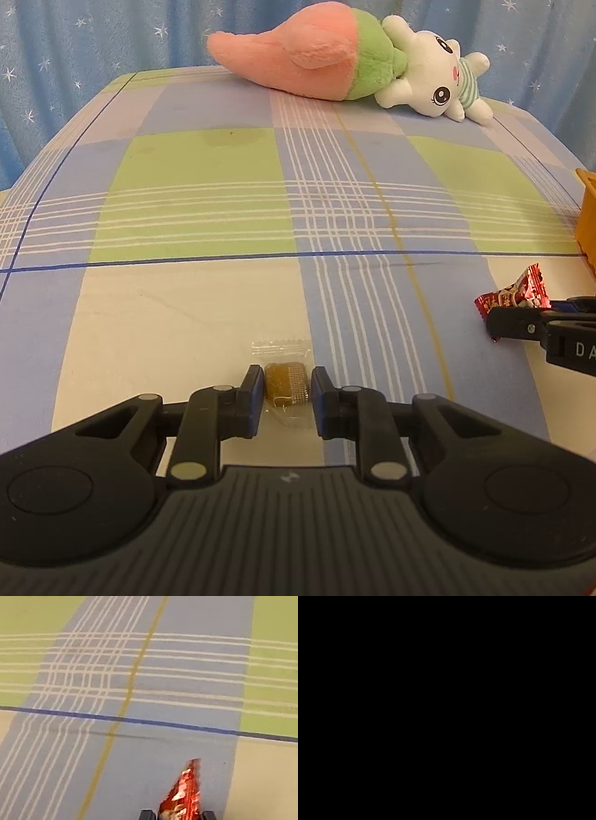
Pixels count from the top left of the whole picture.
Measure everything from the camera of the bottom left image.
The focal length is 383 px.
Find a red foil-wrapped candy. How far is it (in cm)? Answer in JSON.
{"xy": [180, 815], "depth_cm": 12.7}
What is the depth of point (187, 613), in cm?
27.9
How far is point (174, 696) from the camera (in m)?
0.229
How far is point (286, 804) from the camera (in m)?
0.175
